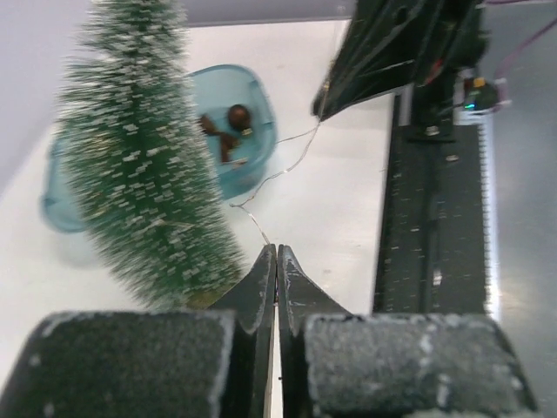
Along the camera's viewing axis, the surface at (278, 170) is 0.553 metres out.
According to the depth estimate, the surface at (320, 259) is 0.467 metres from the camera.
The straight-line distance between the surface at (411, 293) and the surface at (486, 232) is 0.131 metres.
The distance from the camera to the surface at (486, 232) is 0.437 metres.
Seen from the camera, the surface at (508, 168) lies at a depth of 0.477 metres.
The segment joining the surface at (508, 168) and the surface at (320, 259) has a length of 0.296 metres.
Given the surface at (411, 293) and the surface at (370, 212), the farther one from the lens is the surface at (370, 212).
